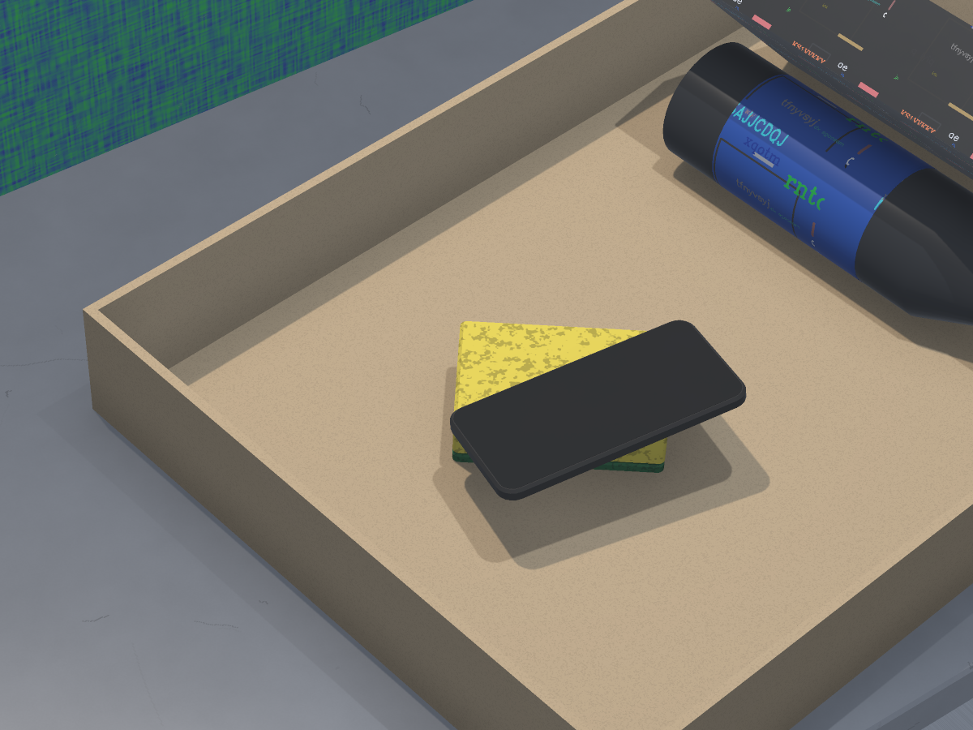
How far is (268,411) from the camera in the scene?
1.465 m

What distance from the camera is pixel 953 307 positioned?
58.59 inches

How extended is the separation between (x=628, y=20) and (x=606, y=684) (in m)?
0.462

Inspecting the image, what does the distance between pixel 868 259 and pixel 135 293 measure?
0.406 metres

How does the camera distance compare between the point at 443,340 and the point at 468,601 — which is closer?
the point at 468,601

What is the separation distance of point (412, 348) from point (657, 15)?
284 millimetres

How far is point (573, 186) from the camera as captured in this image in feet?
5.261

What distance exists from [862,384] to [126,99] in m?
0.537

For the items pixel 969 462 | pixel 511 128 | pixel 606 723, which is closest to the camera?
pixel 606 723

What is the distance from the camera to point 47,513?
1.412 metres

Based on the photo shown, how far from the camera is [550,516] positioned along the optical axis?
1.418 metres

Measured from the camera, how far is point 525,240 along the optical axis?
5.147ft

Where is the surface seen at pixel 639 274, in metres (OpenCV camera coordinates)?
(0.088, -0.052, 1.551)

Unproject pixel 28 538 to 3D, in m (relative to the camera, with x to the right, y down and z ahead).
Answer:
(-0.237, 0.090, 1.399)

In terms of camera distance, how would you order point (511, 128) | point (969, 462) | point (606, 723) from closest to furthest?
point (606, 723) → point (969, 462) → point (511, 128)

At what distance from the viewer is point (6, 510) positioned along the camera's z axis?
141.2 cm

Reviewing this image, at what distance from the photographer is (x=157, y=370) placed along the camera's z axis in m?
1.383

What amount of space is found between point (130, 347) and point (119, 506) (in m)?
0.087

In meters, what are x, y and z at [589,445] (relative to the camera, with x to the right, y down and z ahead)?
(0.053, 0.041, 1.385)

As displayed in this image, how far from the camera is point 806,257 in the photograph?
156.6 cm

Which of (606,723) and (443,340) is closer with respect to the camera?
(606,723)

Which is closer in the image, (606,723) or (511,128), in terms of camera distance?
(606,723)

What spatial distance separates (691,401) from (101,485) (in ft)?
1.029
